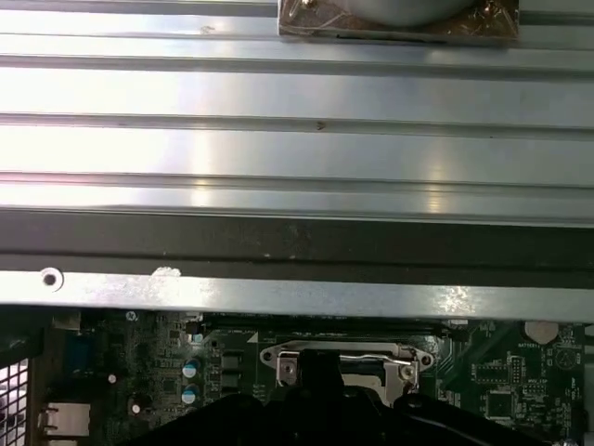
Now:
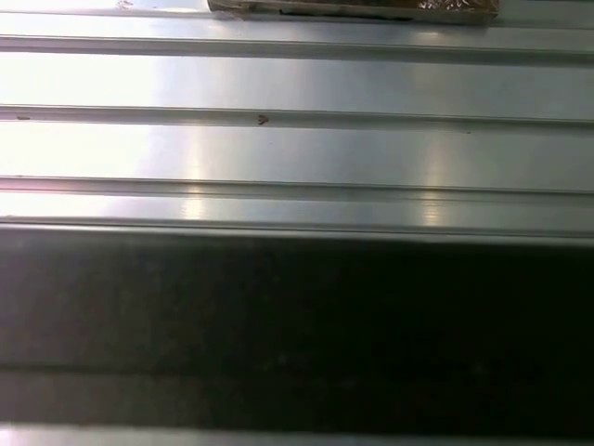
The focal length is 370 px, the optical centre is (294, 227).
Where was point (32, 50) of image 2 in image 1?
[128, 68]
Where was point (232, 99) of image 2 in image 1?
[296, 110]
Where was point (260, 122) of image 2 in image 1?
[318, 128]
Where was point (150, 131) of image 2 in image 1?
[228, 136]
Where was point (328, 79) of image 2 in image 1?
[375, 93]
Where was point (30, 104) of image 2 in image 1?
[128, 114]
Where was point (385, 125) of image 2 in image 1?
[423, 132]
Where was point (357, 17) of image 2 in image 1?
[400, 40]
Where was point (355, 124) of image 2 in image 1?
[398, 131]
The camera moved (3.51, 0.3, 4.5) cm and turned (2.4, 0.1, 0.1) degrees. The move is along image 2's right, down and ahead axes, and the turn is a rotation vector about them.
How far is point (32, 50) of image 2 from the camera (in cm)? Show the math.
Same point in image 1: (128, 68)
Lens distortion: small
Corrected for the turn = (128, 68) rotated by (-2.4, -0.1, -0.1) degrees = (130, 86)
Parallax in x = 130 - 32 = 98 px
Pixels from centre = 130 - 294 = -164 px
Depth = (focal length * move right - pixels from centre * move ahead) / parallax = (370 * 3.51 - (-164) * 4.5) / 98 = (1298.7 - (-738)) / 98 = 2036.7 / 98 = 20.8 cm
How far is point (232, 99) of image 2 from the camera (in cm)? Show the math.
Same point in image 1: (296, 110)
Lens distortion: small
Corrected for the turn = (296, 110) rotated by (-2.4, -0.1, -0.1) degrees = (295, 127)
Parallax in x = 295 - 232 = 63 px
Pixels from centre = 295 - 294 = 1 px
Depth = (focal length * move right - pixels from centre * move ahead) / parallax = (370 * 3.51 - 1 * 4.5) / 63 = (1298.7 - 4.5) / 63 = 1294.2 / 63 = 20.5 cm
